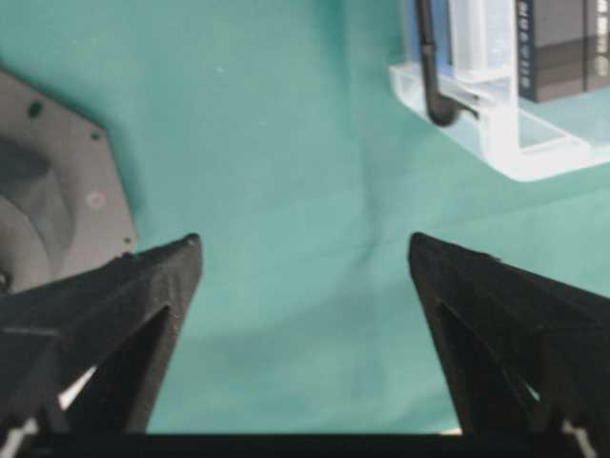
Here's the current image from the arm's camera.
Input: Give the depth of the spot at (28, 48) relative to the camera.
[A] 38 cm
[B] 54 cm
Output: [A] 38 cm
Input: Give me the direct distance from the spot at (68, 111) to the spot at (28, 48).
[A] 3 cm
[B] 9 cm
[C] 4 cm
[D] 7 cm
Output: [C] 4 cm
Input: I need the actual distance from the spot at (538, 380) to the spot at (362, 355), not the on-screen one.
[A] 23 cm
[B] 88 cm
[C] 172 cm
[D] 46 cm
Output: [D] 46 cm
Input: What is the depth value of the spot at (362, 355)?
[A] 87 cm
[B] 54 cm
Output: [B] 54 cm
